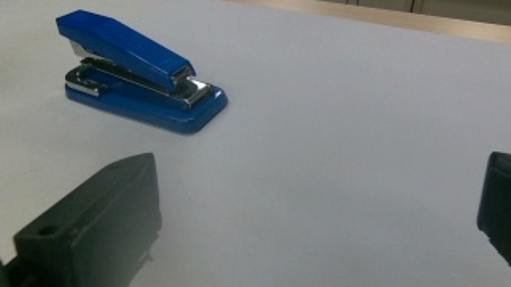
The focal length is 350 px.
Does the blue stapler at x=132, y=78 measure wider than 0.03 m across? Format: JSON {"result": true}
